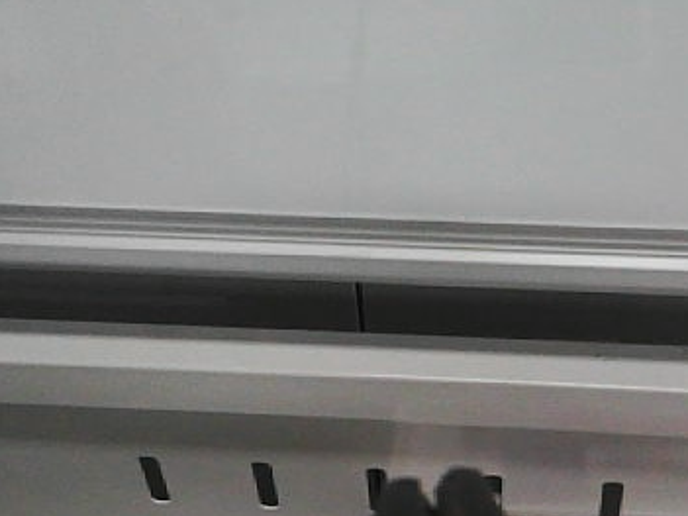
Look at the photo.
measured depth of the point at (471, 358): 289 mm
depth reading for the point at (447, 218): 254 mm
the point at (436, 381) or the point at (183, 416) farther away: the point at (183, 416)
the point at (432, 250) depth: 258 mm
